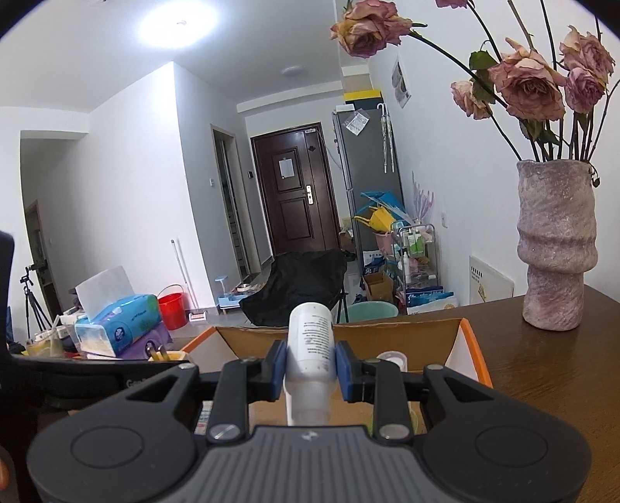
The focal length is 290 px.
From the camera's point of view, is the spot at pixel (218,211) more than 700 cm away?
No
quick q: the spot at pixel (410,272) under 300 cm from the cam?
Yes
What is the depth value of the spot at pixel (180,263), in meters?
Around 2.653 m
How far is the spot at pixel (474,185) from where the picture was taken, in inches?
Around 42.2 in
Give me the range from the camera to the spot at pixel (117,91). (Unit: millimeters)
Around 2172 mm
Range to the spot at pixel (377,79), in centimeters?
Around 249.4 cm
